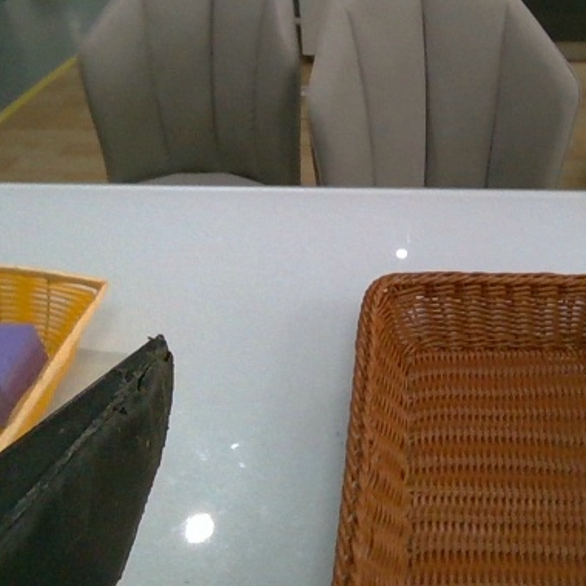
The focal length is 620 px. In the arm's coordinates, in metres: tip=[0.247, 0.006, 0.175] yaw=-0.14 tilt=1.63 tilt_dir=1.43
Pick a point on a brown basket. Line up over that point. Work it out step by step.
Brown basket: pixel (522, 454)
Where the gripper would land: below the picture
Error right in the picture: about 0.095 m
Error up in the picture: about 0.255 m
Picture right, in the arm's axes = (cos(yaw), sin(yaw)) = (cos(-0.14), sin(-0.14)) = (0.990, -0.140)
Picture up, in the arm's axes = (-sin(yaw), cos(yaw)) = (0.140, 0.990)
Move = error right * picture right + error up * picture up = 0.095 * (0.990, -0.140) + 0.255 * (0.140, 0.990) = (0.130, 0.239) m
Goal = tip + move = (0.247, 0.006) + (0.130, 0.239) = (0.377, 0.245) m
Length of the move = sqrt(0.130^2 + 0.239^2) = 0.272 m
Already lined up (within 0.02 m)? 0.272 >= 0.02, so no
